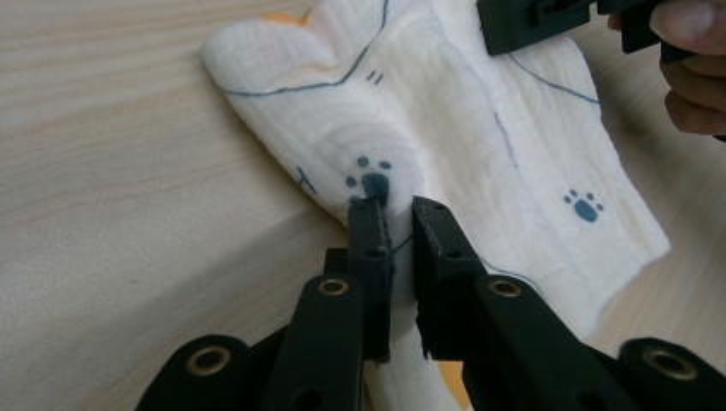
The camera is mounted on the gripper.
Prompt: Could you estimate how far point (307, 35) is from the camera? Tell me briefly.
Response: 10.4 cm or so.

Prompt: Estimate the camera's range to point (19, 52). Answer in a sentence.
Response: It's 10.3 cm away.

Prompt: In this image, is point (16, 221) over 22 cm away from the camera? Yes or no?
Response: No

